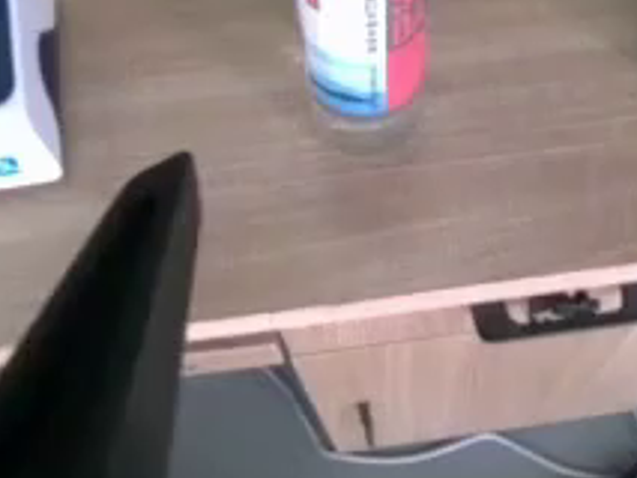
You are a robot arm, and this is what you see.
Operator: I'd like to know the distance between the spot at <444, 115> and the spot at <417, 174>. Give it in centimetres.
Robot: Measured point to point, the spot at <444, 115> and the spot at <417, 174> are 3.7cm apart.
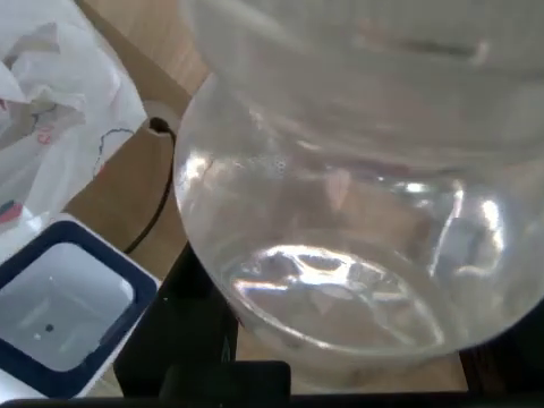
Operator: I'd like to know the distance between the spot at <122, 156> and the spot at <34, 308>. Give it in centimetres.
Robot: Measured point to point, the spot at <122, 156> and the spot at <34, 308> are 20.9cm apart.
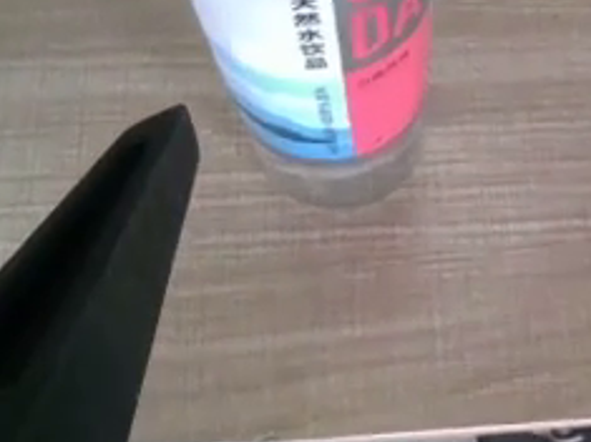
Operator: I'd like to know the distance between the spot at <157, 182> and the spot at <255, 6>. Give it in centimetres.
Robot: Measured point to point, the spot at <157, 182> and the spot at <255, 6> are 6.6cm apart.
